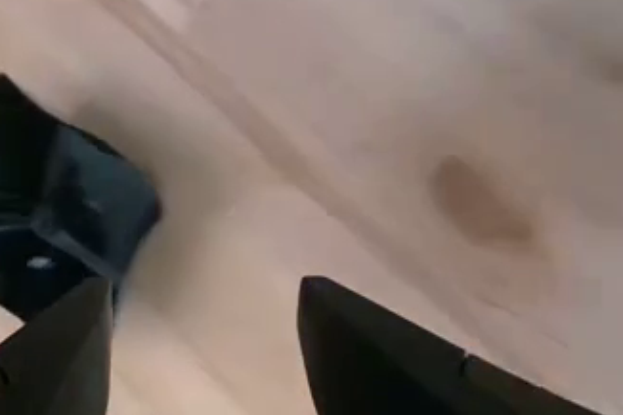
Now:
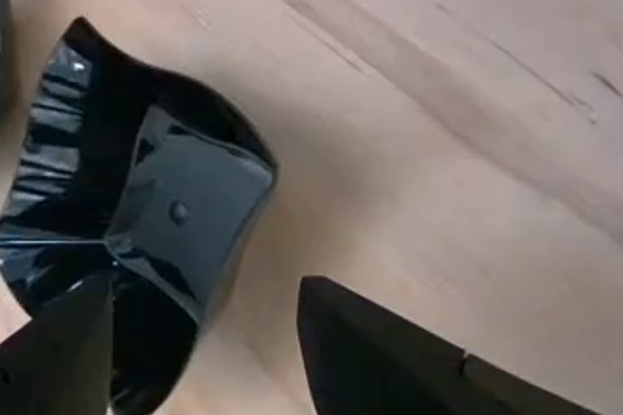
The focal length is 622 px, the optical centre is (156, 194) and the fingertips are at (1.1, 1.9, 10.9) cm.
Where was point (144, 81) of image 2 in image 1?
[59, 126]
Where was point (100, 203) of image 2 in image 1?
[25, 200]
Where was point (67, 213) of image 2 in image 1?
[2, 208]
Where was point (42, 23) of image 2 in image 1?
out of view
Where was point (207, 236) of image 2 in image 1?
[116, 227]
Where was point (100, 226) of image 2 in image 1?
[27, 216]
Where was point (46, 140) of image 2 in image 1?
out of view
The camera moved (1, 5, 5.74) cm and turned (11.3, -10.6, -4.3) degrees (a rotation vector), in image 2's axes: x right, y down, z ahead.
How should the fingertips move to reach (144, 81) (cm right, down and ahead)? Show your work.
Match in image 1: (59, 126)
Lens distortion: small
With the camera's turn undone = (59, 126) rotated by (-11.3, 10.6, 4.3) degrees = (176, 247)
Disparity in y = 247 - 81 = 166 px
Pixels from centre = 247 - 194 = 53 px
Depth = (focal length · move down - pixels from centre · move ahead) / disparity = (622 · 5 - 53 · 5.74) / 166 = (3110 - 304.22) / 166 = 2805.78 / 166 = 16.9 cm
Right of the camera = (x - centre x) · depth / focal length = (144 - 156) · 16.9 / 622 = -0.3 cm
Down from the camera = (y - centre y) · depth / focal length = (81 - 194) · 16.9 / 622 = -3.1 cm
From the fingertips = (right, down, depth) - fingertips = (-0.3, -3.1, 16.9) - (1.1, 1.9, 10.9) = (-1.4, -5.0, 6.0) cm
Would closing now pinch that exact spot? no
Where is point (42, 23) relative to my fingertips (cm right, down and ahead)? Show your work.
Match in image 1: out of view, so can't triangulate
Depth ≈ 24.9 cm
Right of the camera = (x - centre x) · depth / focal length = (42 - 156) · 24.9 / 622 = -4.6 cm
Down from the camera = (y - centre y) · depth / focal length = (23 - 194) · 24.9 / 622 = -6.8 cm
From the fingertips = (right, down, depth) - fingertips = (-4.6, -6.8, 24.9) - (1.1, 1.9, 10.9) = (-5.7, -8.7, 14.0) cm
Would closing now pinch that exact spot? no
